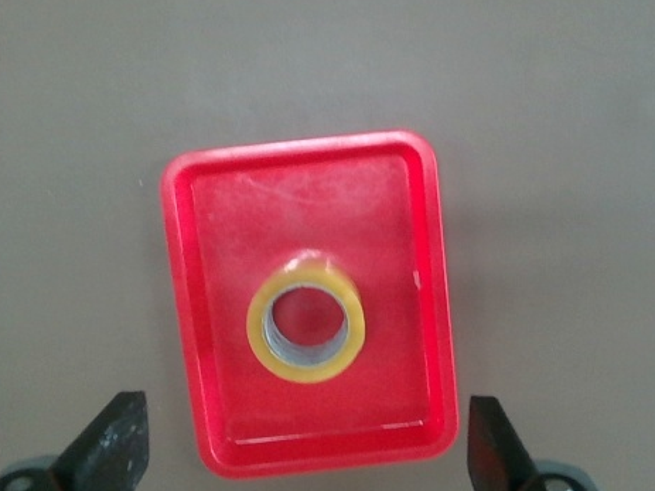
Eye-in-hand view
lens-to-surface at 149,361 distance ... 59.1 centimeters
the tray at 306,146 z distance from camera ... 53.0 centimeters
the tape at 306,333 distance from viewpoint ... 58.0 centimeters
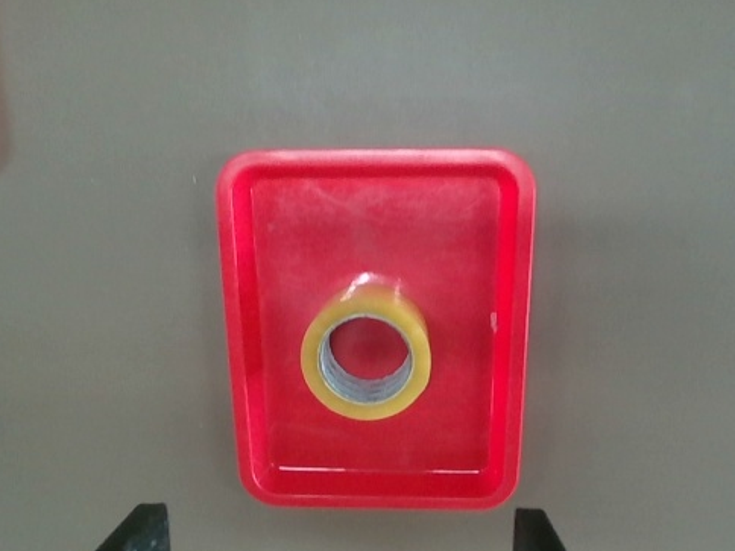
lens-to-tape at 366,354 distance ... 55.4 centimeters
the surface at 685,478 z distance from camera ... 55.5 centimeters
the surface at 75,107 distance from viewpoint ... 52.7 centimeters
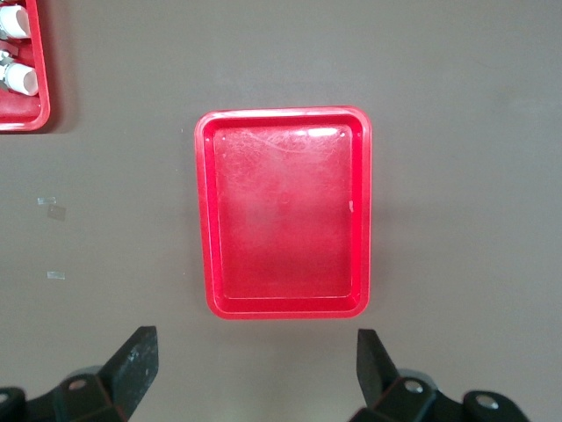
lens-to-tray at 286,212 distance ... 55.7 centimeters
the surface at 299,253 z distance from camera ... 56.8 centimeters
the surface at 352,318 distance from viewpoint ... 58.6 centimeters
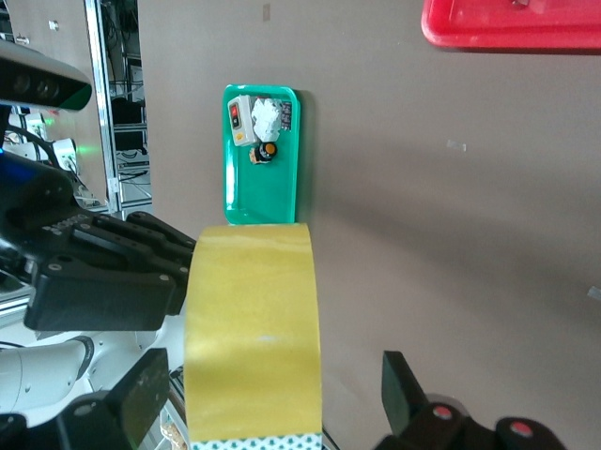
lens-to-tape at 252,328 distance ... 15.0 centimeters
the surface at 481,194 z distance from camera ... 47.9 centimeters
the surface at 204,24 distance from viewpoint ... 90.3 centimeters
